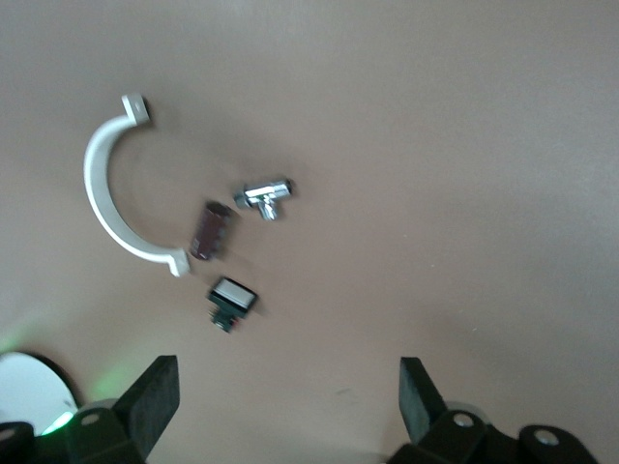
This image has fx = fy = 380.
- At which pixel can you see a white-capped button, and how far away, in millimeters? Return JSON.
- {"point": [232, 302], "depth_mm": 419}
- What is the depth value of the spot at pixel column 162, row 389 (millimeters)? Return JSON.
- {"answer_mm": 135}
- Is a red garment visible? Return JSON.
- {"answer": false}
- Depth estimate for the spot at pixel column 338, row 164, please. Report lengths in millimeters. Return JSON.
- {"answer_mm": 370}
